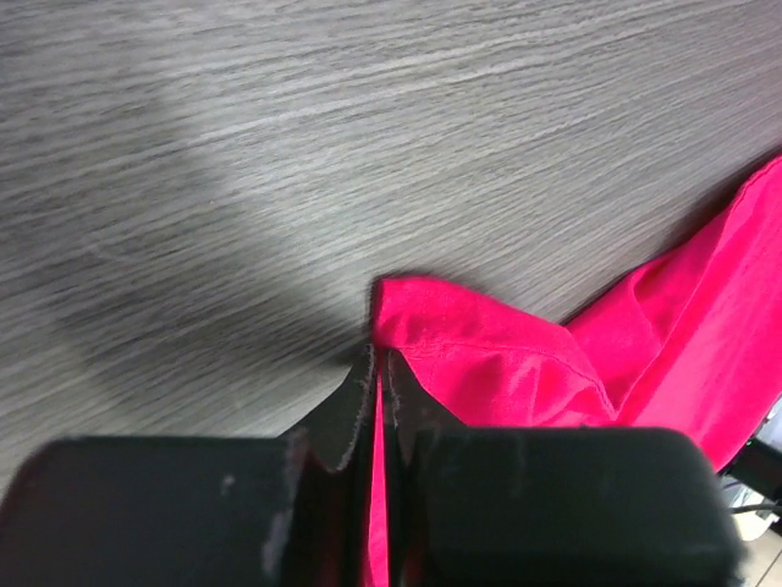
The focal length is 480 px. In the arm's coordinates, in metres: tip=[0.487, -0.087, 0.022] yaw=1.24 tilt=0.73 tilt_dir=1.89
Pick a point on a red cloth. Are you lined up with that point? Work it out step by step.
Red cloth: pixel (677, 349)
Spot straight below the gripper: (374, 349)
Gap right in the image ≈ 0.212 m
Gap up in the image ≈ -0.072 m
Image right, in the arm's axes = (cos(yaw), sin(yaw)) = (cos(1.24), sin(1.24)) = (0.325, 0.946)
Image up, in the arm's axes = (-sin(yaw), cos(yaw)) = (-0.946, 0.325)
Move = gap right × image right + gap up × image up = 0.212 × (0.325, 0.946) + (-0.072) × (-0.946, 0.325) = (0.137, 0.177) m
Target = tip + move = (0.487, -0.087) + (0.137, 0.177) = (0.624, 0.090) m
Length of the move = √(0.137² + 0.177²) = 0.224 m
Lined up (within 0.02 m)? 0.224 ≥ 0.02, so no
